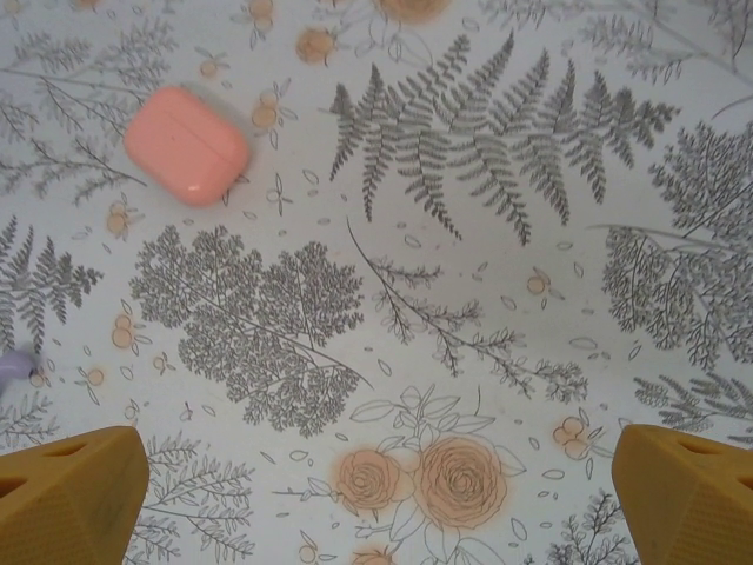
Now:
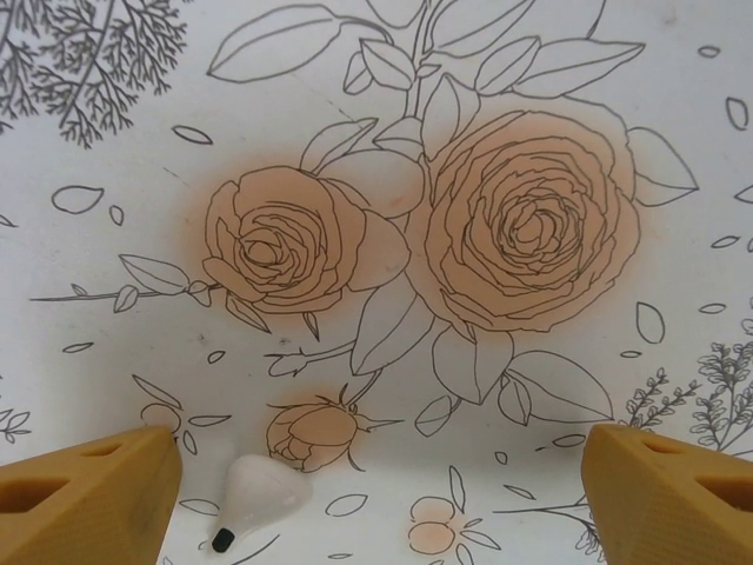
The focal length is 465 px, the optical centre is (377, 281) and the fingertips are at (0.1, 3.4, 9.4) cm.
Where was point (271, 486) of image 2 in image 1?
out of view
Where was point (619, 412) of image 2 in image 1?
out of view
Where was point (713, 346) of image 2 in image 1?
[551, 545]
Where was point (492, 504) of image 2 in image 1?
out of view
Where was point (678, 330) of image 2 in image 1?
[532, 534]
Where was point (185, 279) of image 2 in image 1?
[329, 489]
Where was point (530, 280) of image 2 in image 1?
[463, 503]
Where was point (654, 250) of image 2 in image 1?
[514, 495]
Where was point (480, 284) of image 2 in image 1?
[443, 503]
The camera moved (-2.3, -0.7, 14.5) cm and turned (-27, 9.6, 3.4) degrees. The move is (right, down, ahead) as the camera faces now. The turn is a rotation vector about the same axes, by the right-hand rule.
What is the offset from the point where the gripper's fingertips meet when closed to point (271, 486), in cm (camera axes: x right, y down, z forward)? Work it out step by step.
Same point in image 1: out of view, so can't triangulate
Estimated depth ~ 9.7 cm
Right of the camera = (x - centre x) * depth / focal length = (271 - 377) * 9.7 / 465 = -2.2 cm
Down from the camera = (y - centre y) * depth / focal length = (486 - 281) * 9.7 / 465 = 4.3 cm
Offset = (right, down, depth) - fingertips = (-2.2, 4.3, 9.7) - (0.1, 3.4, 9.4) = (-2.3, 0.9, 0.3) cm
Between the fingers? maybe
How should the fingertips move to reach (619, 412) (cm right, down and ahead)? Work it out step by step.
Same point in image 1: out of view, so can't triangulate
Estimated depth ~ 9.2 cm
Right of the camera = (x - centre x) * depth / focal length = (619 - 377) * 9.2 / 465 = 4.8 cm
Down from the camera = (y - centre y) * depth / focal length = (412 - 281) * 9.2 / 465 = 2.6 cm
Offset = (right, down, depth) - fingertips = (4.8, 2.6, 9.2) - (0.1, 3.4, 9.4) = (4.7, -0.8, -0.2) cm
Between the fingers? maybe
